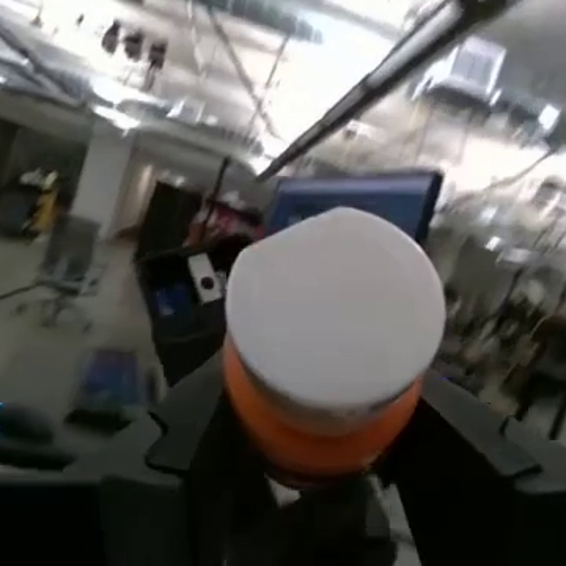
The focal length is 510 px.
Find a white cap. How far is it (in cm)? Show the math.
Position in the image: (335, 304)
Opposite edges: (242, 358), (435, 271)
Span in pixels = √((435 − 242)² + (358 − 271)²) = 212 px
Real span ≈ 2.8 cm
Depth = focal length × real span / span in pixels = 510 × 2.8 / 212 = 6.7 cm
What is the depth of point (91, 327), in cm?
400.1
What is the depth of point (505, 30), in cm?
332.1
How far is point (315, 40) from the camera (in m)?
3.736
